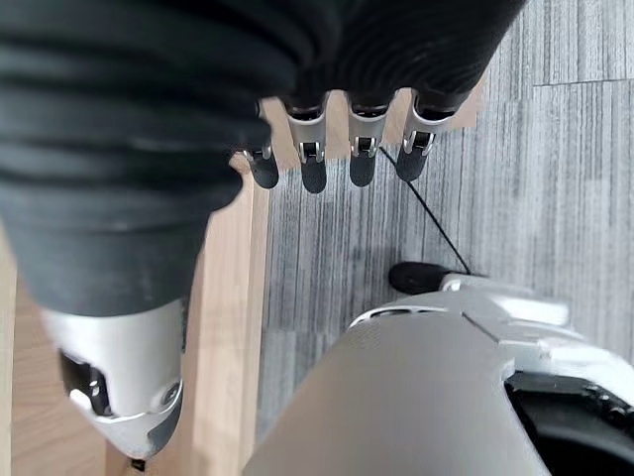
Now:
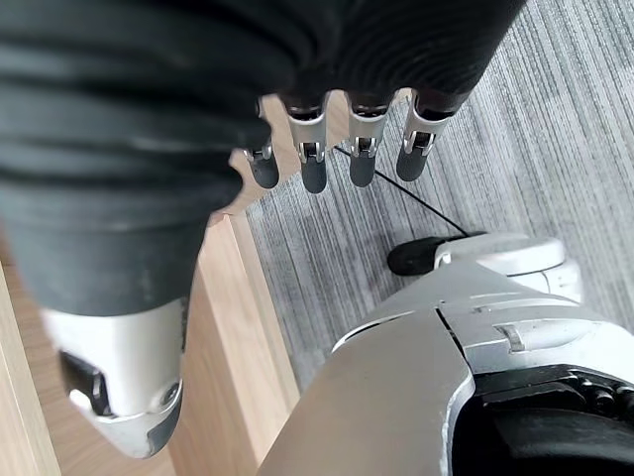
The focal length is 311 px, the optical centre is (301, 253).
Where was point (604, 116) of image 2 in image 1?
out of view
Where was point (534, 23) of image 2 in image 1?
[604, 104]
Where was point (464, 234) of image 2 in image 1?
[469, 273]
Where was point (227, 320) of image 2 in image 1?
[218, 274]
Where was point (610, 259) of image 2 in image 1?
[592, 342]
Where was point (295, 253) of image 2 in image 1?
[305, 235]
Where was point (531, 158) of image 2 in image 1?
[556, 225]
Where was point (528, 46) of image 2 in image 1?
[591, 123]
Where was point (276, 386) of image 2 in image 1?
[243, 351]
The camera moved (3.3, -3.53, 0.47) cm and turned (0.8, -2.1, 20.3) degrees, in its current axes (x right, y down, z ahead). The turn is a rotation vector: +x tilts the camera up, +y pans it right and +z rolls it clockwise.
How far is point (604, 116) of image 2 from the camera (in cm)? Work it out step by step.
Same point in image 1: out of view, so can't triangulate
Depth ≈ 48.8 cm
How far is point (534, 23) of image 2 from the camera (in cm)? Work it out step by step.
Same point in image 1: (604, 104)
Lens distortion: small
With the camera's turn undone = (604, 104) rotated by (-0.8, 2.1, -20.3) degrees = (551, 4)
Parallax in y = 4 - 23 = -19 px
Pixels from centre = 4 - 253 = -249 px
Depth = (focal length × move down - pixels from centre × move ahead) / parallax = (311 × (-3.53) - (-249) × 0.47) / (-19) = (-1097.83 - (-117.03)) / (-19) = -980.8 / (-19) = 51.6 cm
